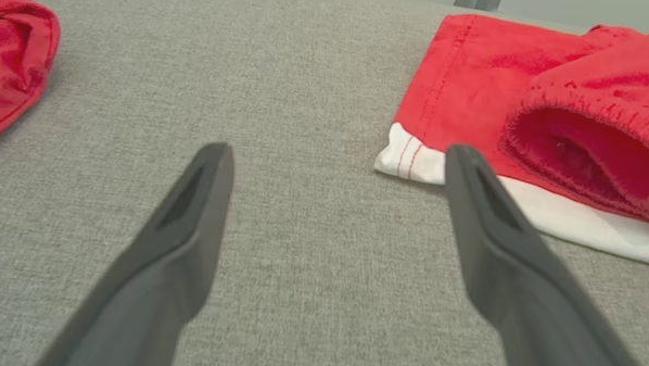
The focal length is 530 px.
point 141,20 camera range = 0.32 m
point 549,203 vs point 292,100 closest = point 549,203
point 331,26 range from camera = 0.35 m
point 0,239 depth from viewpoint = 0.19 m
